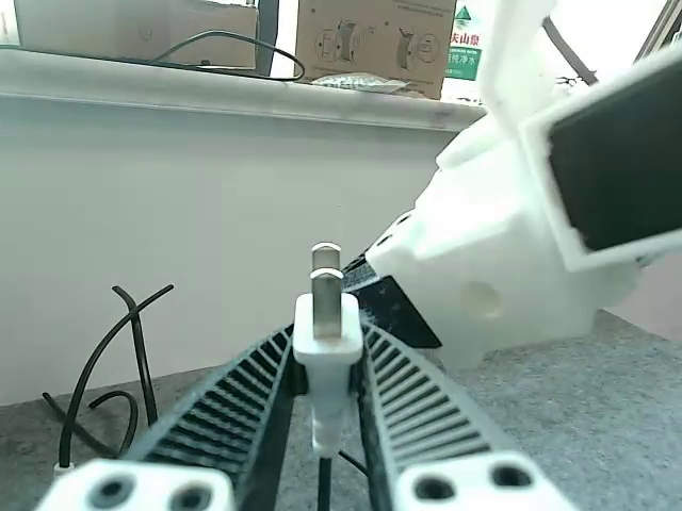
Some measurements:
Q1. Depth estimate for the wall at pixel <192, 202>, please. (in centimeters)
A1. about 41.5 cm

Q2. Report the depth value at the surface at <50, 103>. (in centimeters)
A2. about 34.9 cm

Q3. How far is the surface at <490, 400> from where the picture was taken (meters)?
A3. about 0.431 m

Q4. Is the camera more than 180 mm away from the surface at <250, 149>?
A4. yes

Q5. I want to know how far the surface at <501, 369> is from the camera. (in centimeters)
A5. about 48.7 cm

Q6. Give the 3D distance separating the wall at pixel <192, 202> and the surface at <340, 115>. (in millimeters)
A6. about 152 mm

